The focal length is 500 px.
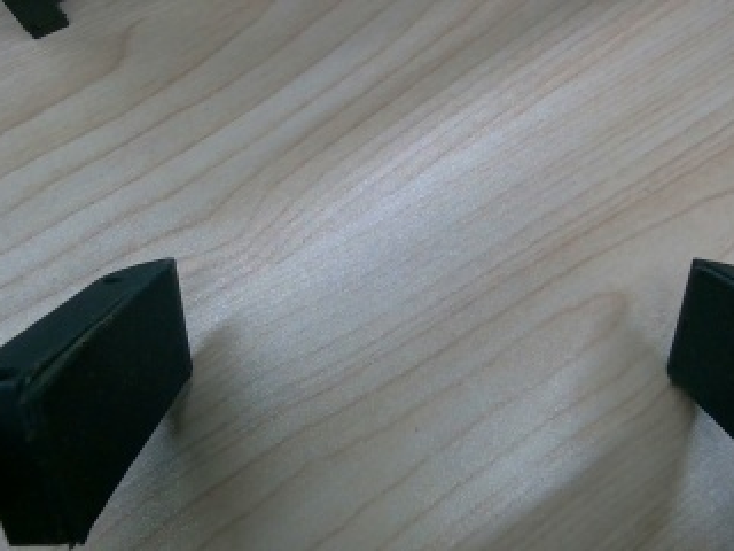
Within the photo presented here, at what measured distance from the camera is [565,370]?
0.339ft

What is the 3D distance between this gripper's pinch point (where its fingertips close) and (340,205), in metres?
0.03

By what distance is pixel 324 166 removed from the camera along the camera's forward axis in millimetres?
122

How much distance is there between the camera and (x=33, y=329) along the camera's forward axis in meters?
0.07

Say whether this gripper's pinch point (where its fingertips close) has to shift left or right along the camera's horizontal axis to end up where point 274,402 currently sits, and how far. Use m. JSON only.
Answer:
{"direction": "left", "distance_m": 0.033}

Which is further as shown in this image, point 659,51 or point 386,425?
point 659,51

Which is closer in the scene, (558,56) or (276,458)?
(276,458)

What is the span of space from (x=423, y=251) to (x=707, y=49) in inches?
4.04

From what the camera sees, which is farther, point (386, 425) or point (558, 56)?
point (558, 56)

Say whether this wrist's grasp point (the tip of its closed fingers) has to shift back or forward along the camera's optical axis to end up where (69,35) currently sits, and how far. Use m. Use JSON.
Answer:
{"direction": "forward", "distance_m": 0.028}

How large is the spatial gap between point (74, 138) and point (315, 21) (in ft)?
0.23

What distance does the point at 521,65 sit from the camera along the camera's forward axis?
13.3cm

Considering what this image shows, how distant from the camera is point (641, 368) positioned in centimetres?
10.3

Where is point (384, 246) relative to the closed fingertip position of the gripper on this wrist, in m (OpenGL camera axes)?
(-0.010, 0.014, 0.000)

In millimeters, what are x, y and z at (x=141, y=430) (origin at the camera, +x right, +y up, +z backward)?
(-35, -24, -78)

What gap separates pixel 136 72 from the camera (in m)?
0.13

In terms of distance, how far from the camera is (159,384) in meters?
0.08

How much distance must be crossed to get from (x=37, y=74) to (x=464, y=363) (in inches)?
5.22

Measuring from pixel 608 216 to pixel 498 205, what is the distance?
2.6 cm

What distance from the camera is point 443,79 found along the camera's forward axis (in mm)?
132

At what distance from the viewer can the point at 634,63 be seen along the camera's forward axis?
0.13 metres

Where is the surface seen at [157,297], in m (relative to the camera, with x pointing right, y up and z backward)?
(-0.034, -0.004, -0.081)

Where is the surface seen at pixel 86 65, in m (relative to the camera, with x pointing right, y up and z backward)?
(-0.075, 0.056, -0.135)

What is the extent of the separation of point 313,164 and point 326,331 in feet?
0.14

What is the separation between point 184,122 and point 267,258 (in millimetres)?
43
